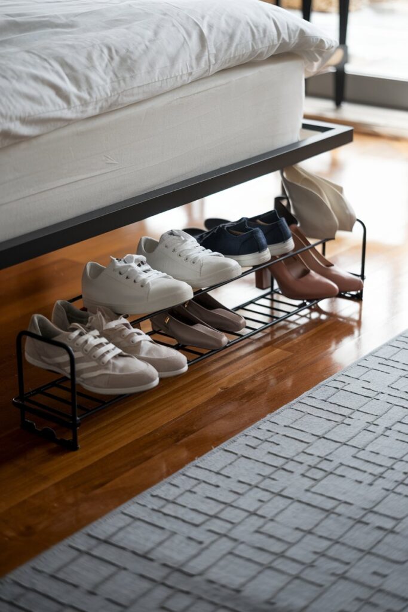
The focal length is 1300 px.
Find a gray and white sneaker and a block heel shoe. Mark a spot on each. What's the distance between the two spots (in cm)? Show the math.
Gray and white sneaker: at (123, 336), depth ≈ 242.4 cm
Block heel shoe: at (301, 280), depth ≈ 283.2 cm
Offset across the image ≈ 38.0 cm
Depth offset = 283.2 - 242.4 = 40.8 cm
Distance = √(offset across the image² + depth offset²) = √(38.0² + 40.8²) = 55.8 cm
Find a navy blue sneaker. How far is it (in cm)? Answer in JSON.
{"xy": [267, 228], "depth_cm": 274.5}
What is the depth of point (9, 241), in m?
2.328
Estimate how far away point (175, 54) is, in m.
2.537
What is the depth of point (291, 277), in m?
2.830
